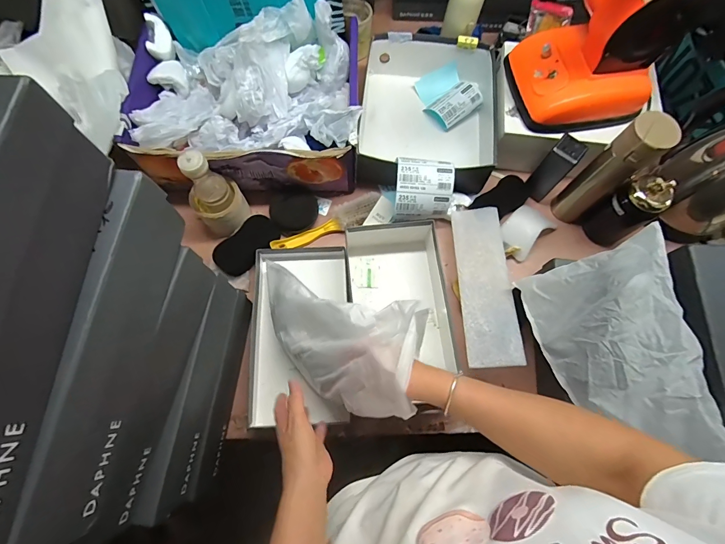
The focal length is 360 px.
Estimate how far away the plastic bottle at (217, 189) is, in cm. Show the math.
Edge pixels: (180, 154), (239, 228)
Real span across the view ≈ 16.3 cm
Span in pixels = √((239 − 180)² + (228 − 154)²) = 95 px
Depth = focal length × real span / span in pixels = 360 × 16.3 / 95 = 61.8 cm
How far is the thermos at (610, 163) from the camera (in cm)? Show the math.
Edge pixels: (559, 220), (672, 117)
Real span across the view ≈ 26.1 cm
Span in pixels = √((672 − 559)² + (220 − 117)²) = 153 px
Depth = focal length × real span / span in pixels = 360 × 26.1 / 153 = 61.4 cm
